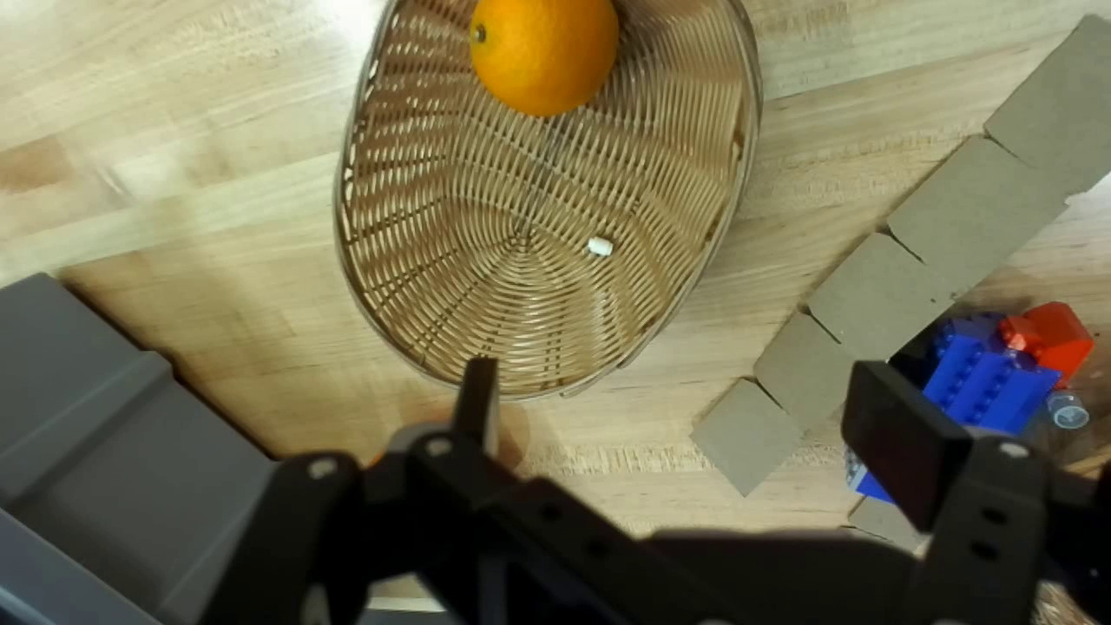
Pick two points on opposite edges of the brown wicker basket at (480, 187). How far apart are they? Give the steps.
Physical span ~ 17.7 cm
Edge pixels: (335, 199), (739, 199)
Span in the image = 739 - 335 = 404 px
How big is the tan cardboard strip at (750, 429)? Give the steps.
Physical span ~ 4.9 cm
Edge pixels: (714, 465), (777, 405)
Span in the image = sqrt((777 - 714)**2 + (465 - 405)**2) = 87 px
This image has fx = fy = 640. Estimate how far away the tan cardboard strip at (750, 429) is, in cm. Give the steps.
Depth = focal length * physical span / span in the image = 640 * 4.9 / 87 = 36.0 cm
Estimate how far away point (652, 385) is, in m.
0.37
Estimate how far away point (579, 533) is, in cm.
8.6
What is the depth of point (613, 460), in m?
0.41
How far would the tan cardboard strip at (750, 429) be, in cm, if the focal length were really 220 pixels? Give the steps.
Depth = focal length * physical span / span in the image = 220 * 4.9 / 87 = 12.4 cm
